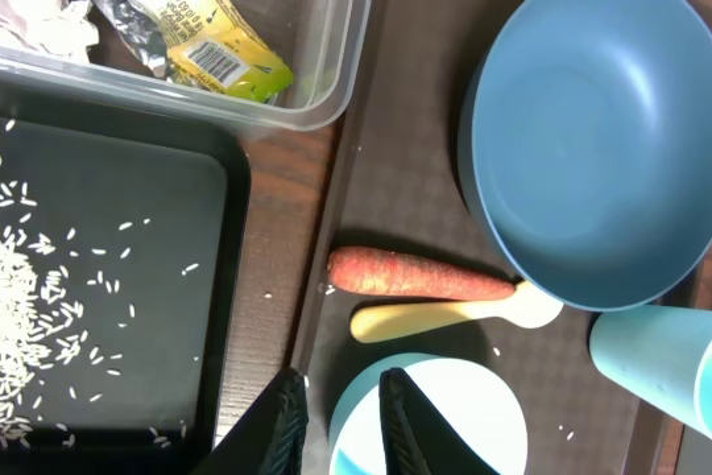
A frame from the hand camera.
How far is the carrot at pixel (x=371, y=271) from my fingertips? (Unit: cm) Just the number. 14.7
Work out how far left or right the light blue cup at pixel (x=675, y=354) is from the claw. (Unit: cm) right by 19.7
In gripper-forward terms, how far away is the light blue cup at pixel (x=675, y=354) from the tips? (Unit: cm) Just the number. 12.2
